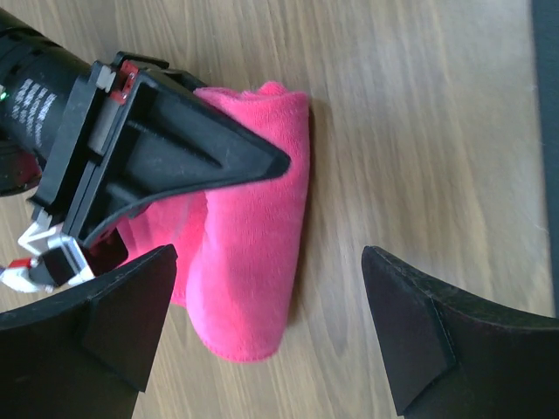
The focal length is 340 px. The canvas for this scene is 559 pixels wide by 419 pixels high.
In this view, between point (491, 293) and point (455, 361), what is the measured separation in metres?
0.12

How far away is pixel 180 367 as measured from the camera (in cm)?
29.1

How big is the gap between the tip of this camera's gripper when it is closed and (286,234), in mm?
42

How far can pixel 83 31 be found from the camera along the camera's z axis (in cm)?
26.7

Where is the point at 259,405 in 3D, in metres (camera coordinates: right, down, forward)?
(-0.017, 0.144, 0.256)

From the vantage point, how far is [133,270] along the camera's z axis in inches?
4.39

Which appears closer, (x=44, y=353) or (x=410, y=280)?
(x=44, y=353)

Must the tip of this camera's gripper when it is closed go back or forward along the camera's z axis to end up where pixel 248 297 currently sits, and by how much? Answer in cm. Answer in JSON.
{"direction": "forward", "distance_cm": 3.9}

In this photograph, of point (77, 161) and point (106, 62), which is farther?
point (106, 62)

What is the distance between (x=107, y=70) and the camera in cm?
15.5

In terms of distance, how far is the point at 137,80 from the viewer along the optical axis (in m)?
0.15

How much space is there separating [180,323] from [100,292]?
20.2 centimetres

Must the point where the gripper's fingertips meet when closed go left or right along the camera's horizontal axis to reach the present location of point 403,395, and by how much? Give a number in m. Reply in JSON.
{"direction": "right", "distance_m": 0.043}

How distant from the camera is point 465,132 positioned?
0.16 m

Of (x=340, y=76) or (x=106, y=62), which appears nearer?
(x=340, y=76)

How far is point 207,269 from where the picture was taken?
19.0 cm

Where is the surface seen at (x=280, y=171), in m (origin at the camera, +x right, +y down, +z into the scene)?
(-0.001, -0.020, 0.163)

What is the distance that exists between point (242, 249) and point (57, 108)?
117 millimetres

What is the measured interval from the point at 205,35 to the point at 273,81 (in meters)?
0.07

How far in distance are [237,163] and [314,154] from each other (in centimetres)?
5.3

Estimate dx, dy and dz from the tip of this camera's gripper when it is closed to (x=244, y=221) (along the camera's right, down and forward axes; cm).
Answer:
(-1.4, -1.3, 3.4)

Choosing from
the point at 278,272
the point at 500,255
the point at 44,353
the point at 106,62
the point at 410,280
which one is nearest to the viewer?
the point at 44,353

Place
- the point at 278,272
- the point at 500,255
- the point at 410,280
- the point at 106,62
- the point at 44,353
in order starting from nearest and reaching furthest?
the point at 44,353 → the point at 410,280 → the point at 500,255 → the point at 278,272 → the point at 106,62

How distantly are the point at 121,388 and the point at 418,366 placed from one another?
0.09m

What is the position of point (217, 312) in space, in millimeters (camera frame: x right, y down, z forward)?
(-35, 54, 189)

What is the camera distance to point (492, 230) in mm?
163

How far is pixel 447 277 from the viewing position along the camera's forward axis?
17.6 centimetres
